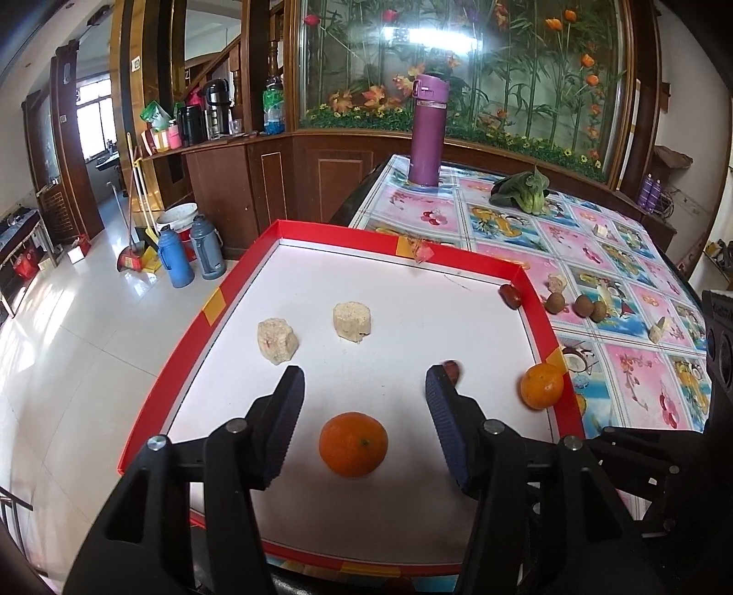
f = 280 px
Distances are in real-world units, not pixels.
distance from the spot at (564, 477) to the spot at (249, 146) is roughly 149.0 centimeters
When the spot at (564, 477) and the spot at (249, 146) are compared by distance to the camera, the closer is the spot at (564, 477).
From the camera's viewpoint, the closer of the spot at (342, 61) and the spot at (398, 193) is the spot at (398, 193).
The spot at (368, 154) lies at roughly 123.5 centimeters from the camera.
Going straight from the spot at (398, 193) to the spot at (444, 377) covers 41.3 centimeters.
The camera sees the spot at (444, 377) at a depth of 10.7 centimeters.
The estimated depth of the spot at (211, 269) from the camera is 143.3 centimeters.
